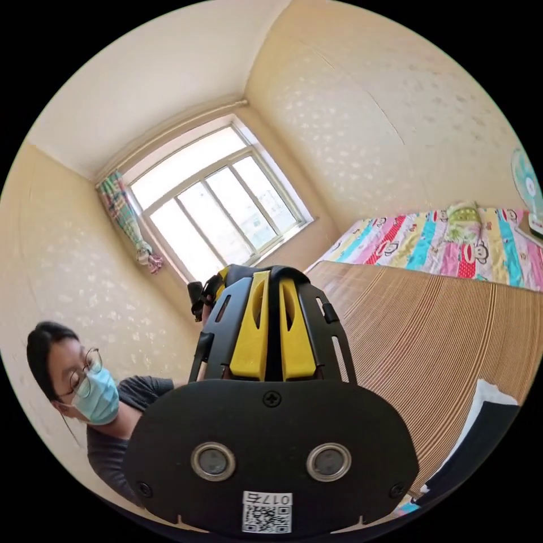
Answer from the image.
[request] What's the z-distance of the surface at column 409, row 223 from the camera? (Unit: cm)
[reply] 98.0 cm.
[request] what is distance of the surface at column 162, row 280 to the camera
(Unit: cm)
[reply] 158.0 cm.
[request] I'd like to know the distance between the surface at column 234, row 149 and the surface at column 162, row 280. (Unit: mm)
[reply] 2049 mm.
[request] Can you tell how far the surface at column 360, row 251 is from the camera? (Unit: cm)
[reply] 120.6 cm.
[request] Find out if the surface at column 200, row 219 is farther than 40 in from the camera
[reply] Yes.
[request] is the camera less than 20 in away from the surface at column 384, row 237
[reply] No.
